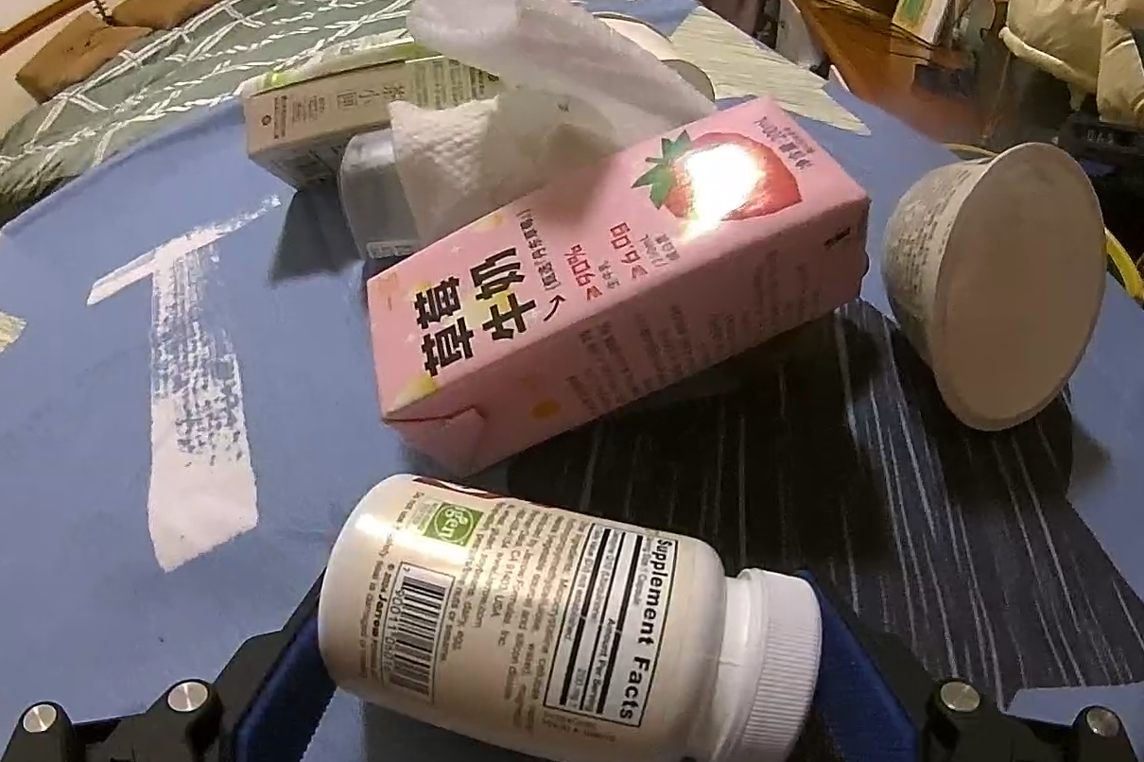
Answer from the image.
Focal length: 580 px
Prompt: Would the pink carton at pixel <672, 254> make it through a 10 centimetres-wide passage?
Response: Yes

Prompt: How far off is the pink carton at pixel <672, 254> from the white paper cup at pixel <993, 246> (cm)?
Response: Close to 12.4 centimetres.

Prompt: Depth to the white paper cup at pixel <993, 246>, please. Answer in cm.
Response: Estimated at 14.6 centimetres.

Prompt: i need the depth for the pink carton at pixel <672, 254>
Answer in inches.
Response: Estimated at 4.6 inches.

